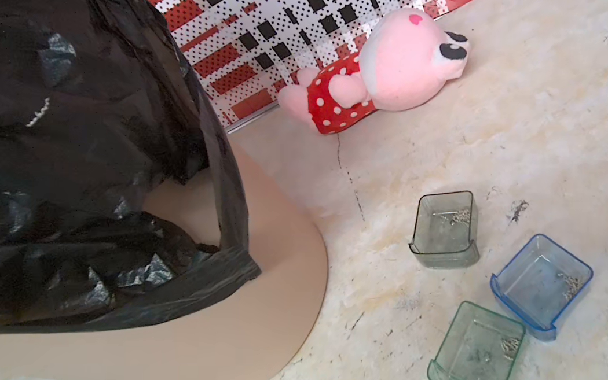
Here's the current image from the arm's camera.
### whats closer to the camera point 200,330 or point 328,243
point 200,330

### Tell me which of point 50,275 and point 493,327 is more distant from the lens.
point 493,327

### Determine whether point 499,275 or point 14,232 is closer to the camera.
point 14,232

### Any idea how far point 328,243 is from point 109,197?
24.1 centimetres

